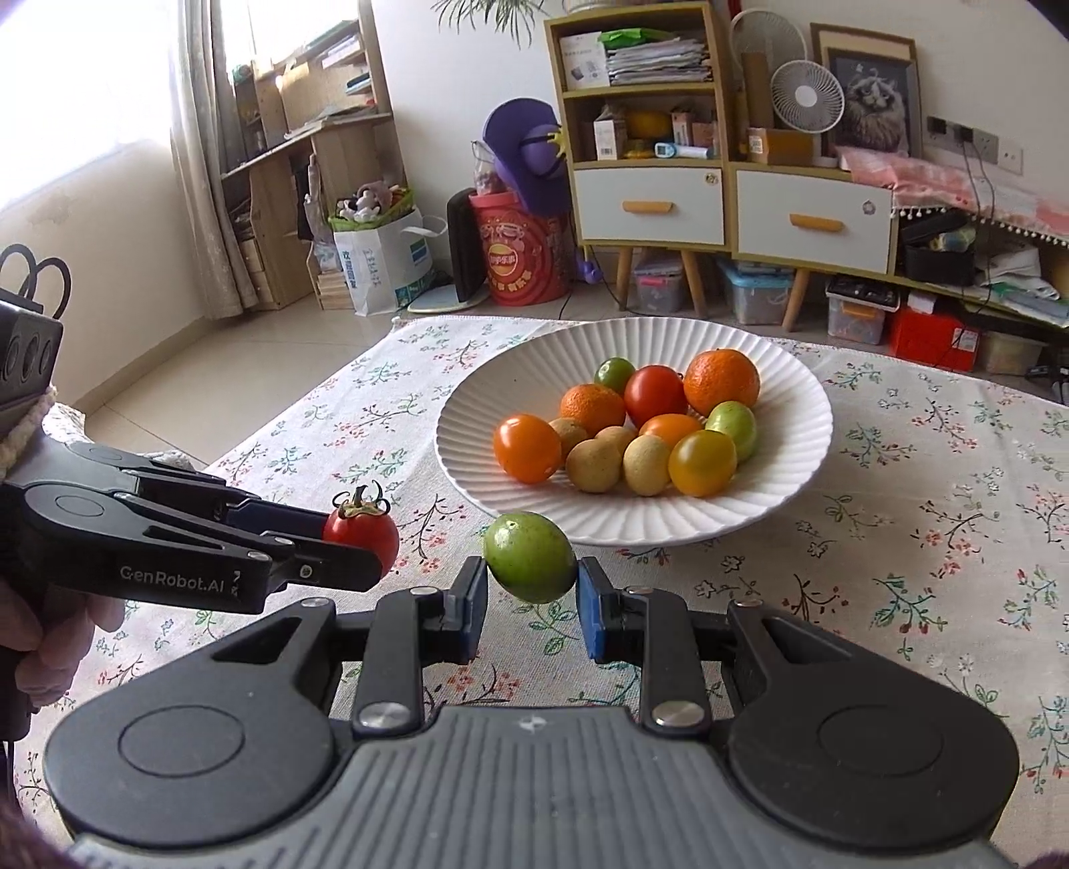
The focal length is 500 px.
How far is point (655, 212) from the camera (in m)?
1.03
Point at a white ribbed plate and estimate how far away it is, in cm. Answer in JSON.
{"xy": [528, 378], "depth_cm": 31.2}
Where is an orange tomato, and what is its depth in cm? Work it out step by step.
Pixel: (525, 442)
Edge pixels: (501, 422), (552, 473)
Size in the image = √((552 − 501)² + (473 − 422)²) = 72 px
Real size ≈ 3.4 cm
Distance = focal length × real size ÷ size in the image = 500 × 3.4 ÷ 72 = 23.6 cm
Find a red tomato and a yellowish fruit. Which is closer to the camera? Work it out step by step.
Red tomato: at (655, 388), depth ≈ 26.4 cm
Yellowish fruit: at (647, 454), depth ≈ 22.1 cm
Comparison: 22.1 < 26.4
Closer: yellowish fruit
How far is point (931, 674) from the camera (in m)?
0.14
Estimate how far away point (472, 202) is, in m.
1.27
